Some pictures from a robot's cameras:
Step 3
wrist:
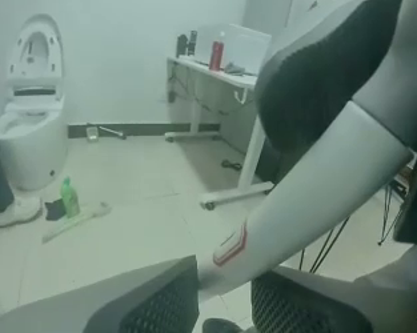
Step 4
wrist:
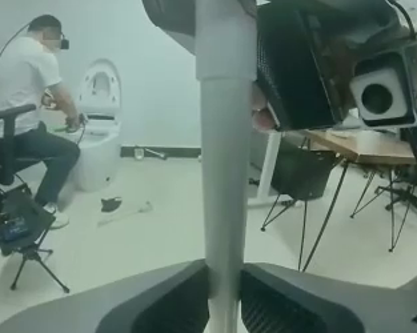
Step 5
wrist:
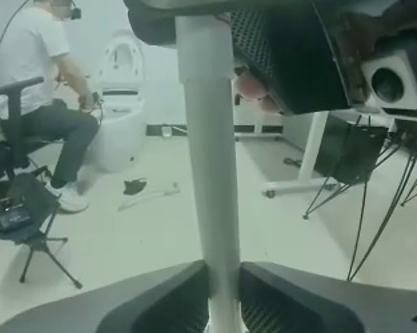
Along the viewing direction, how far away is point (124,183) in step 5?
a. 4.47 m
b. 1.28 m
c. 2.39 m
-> b. 1.28 m
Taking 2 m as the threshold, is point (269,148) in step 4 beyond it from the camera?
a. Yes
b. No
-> b. No
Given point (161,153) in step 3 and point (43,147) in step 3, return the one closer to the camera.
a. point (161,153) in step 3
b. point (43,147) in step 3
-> b. point (43,147) in step 3
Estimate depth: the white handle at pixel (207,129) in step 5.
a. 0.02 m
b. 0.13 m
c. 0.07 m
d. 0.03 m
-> c. 0.07 m
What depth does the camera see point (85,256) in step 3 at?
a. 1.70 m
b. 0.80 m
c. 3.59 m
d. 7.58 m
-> b. 0.80 m
